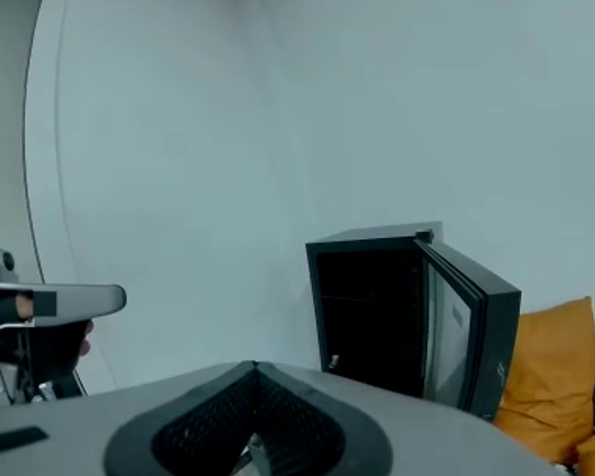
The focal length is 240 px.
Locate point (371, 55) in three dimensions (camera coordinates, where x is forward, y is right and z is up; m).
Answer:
(0.836, 0.323, 0.741)

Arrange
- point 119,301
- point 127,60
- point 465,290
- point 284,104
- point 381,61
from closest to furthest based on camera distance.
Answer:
point 119,301
point 465,290
point 127,60
point 381,61
point 284,104

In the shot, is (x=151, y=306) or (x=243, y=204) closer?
(x=151, y=306)

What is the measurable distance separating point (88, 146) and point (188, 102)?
0.450 m

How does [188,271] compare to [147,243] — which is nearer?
[147,243]

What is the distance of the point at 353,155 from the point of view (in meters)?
0.982

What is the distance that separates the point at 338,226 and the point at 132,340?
3.082 feet

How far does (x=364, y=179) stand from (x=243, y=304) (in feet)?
2.415

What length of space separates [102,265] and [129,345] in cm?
27.4

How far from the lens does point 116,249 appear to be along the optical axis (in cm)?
60.2

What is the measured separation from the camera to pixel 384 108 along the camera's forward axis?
86.5cm

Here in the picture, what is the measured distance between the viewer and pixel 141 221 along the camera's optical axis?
674 millimetres

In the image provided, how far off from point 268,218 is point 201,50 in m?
0.883

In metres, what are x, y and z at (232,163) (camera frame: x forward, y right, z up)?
(0.996, -0.281, 0.334)

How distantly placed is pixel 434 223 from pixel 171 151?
3.297 feet

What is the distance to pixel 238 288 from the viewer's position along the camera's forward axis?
0.962m

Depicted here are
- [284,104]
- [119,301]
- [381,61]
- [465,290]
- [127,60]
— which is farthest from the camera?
[284,104]

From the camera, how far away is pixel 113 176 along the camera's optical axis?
608 millimetres

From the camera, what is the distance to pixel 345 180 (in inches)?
40.19

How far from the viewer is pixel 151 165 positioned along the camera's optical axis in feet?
2.334

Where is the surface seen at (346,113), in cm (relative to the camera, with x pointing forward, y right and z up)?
(95.6, 21.9, 52.9)

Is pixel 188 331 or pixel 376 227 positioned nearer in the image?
pixel 188 331

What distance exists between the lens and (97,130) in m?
0.568
